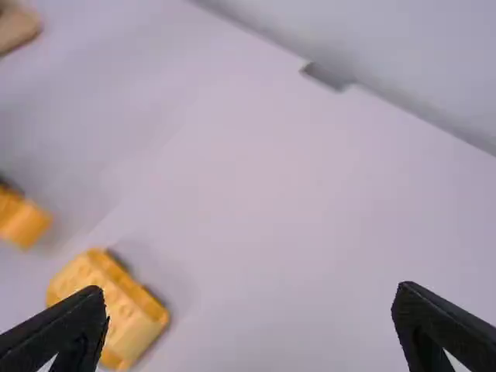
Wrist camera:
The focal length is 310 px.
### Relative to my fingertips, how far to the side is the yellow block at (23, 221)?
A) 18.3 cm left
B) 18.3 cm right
A

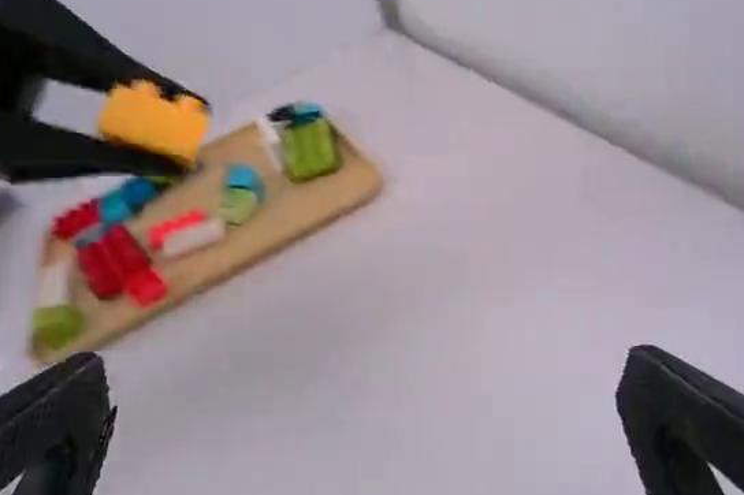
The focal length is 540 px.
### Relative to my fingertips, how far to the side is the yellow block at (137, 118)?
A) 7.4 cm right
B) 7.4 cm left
B

